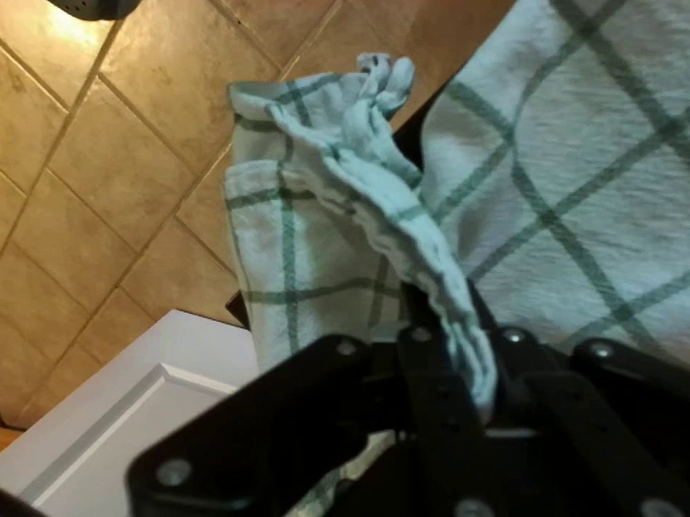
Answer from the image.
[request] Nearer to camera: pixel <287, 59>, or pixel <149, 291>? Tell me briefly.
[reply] Of pixel <287, 59> and pixel <149, 291>, nearest the camera position is pixel <287, 59>.
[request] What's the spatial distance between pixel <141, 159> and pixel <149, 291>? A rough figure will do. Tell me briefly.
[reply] Straight-line distance, pixel <141, 159> to pixel <149, 291>: 14 inches.
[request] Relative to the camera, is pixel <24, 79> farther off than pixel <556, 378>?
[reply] Yes
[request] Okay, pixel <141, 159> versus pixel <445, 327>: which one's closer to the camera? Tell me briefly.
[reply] Comparing pixel <141, 159> with pixel <445, 327>, the nearer to the camera is pixel <445, 327>.
